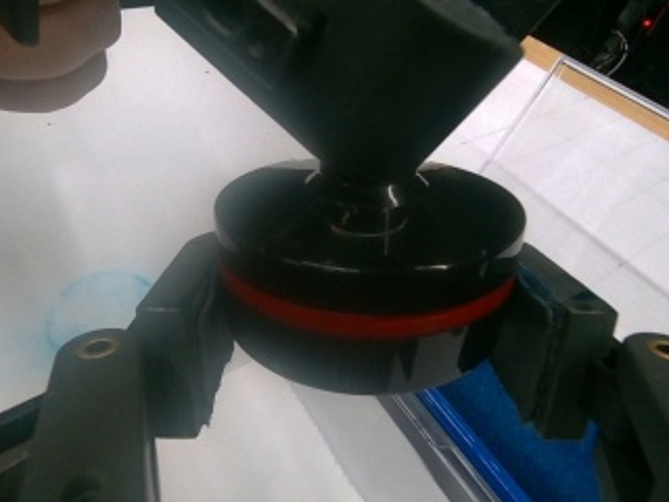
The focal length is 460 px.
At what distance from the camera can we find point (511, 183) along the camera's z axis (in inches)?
11.21

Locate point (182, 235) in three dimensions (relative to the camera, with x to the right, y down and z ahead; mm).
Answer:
(-75, -8, 221)

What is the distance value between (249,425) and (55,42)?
0.13m

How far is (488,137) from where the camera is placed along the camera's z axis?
12.47 inches

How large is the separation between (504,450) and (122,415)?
14.0cm

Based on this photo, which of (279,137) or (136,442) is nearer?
(136,442)

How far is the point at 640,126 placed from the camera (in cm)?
35.5

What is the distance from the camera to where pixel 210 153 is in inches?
10.45

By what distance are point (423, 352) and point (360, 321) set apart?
0.039 ft

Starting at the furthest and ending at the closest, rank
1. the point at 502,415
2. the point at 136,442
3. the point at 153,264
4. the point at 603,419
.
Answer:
the point at 153,264, the point at 502,415, the point at 603,419, the point at 136,442

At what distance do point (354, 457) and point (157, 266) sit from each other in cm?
11.9

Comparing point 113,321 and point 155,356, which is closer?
point 155,356

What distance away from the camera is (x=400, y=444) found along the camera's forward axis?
16.7 cm

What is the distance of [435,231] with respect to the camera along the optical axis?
0.247 ft

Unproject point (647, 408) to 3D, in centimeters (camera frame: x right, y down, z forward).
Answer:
(3.9, 2.0, 5.9)

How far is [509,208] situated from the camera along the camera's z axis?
0.272 ft

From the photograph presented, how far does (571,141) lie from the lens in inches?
12.92

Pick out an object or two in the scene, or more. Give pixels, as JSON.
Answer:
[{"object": "red ring", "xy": [366, 318]}]
